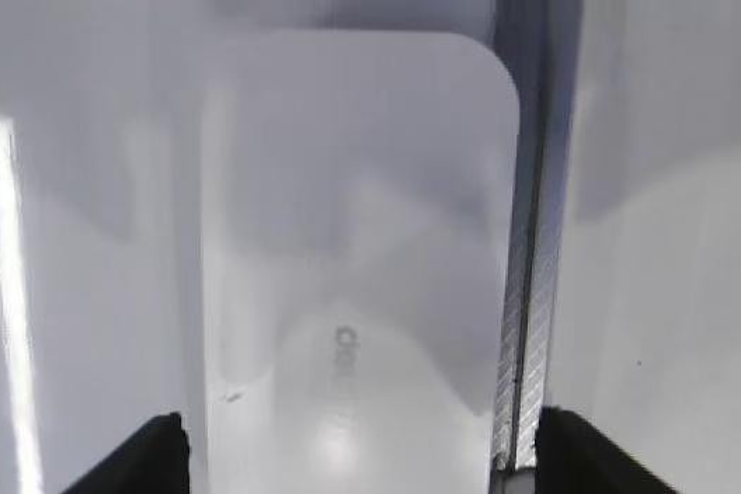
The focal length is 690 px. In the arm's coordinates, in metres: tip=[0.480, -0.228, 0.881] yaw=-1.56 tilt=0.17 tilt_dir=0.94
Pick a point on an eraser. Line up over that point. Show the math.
Eraser: at (355, 323)
Where the gripper would land: (375, 379)
Gap right in the image ≈ -0.005 m
Gap up in the image ≈ 0.013 m
Image right, in the arm's axes = (cos(yaw), sin(yaw)) = (cos(-1.56), sin(-1.56)) = (0.011, -1.000)
Image up, in the arm's axes = (-sin(yaw), cos(yaw)) = (1.000, 0.011)
Move = gap right × image right + gap up × image up = -0.005 × (0.011, -1.000) + 0.013 × (1.000, 0.011) = (0.013, 0.005) m
New position = tip + move = (0.480, -0.228) + (0.013, 0.005) = (0.493, -0.223) m
Distance to move = √(0.013² + 0.005²) = 0.014 m
Lined up already (within 0.02 m)? 0.014 < 0.02, so yes
